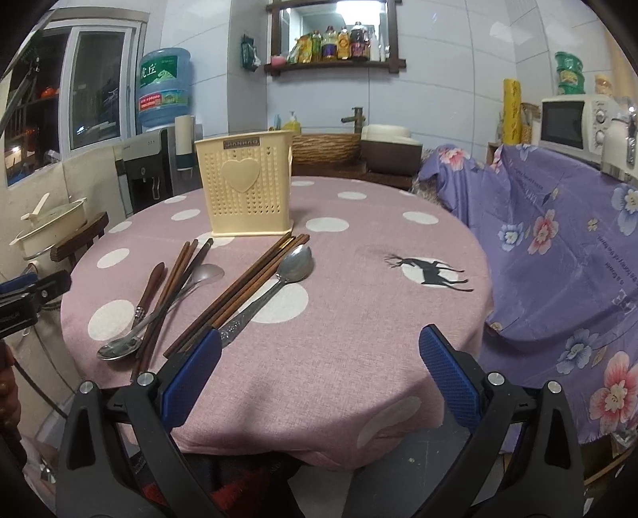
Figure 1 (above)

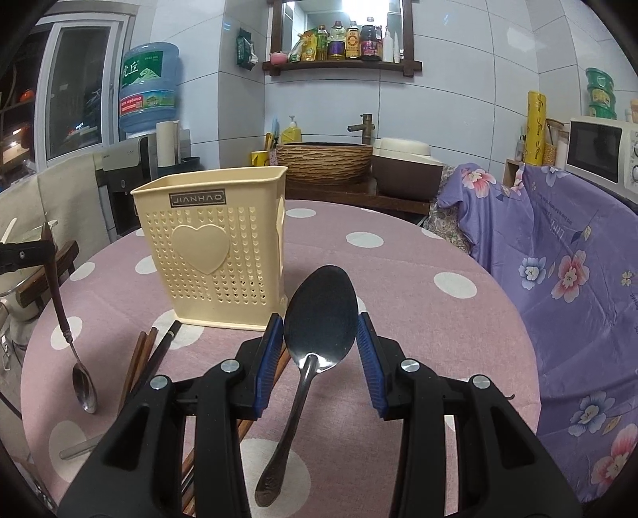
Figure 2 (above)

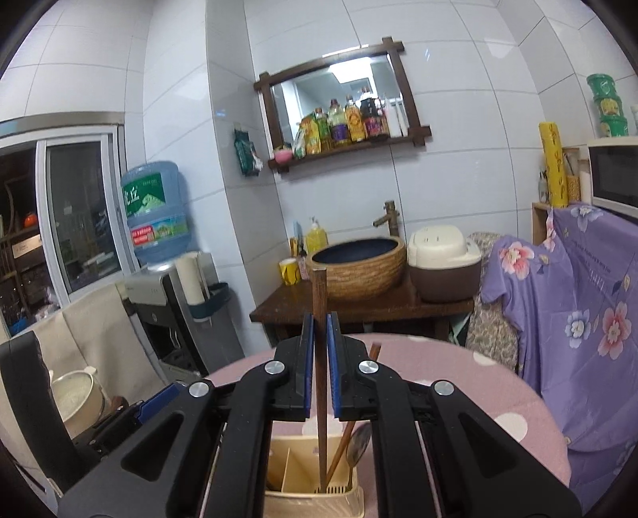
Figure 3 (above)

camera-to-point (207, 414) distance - 0.053m
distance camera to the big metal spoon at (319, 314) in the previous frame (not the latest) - 0.119m
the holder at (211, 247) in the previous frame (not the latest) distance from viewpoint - 0.195m
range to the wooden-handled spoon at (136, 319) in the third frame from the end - 0.191m
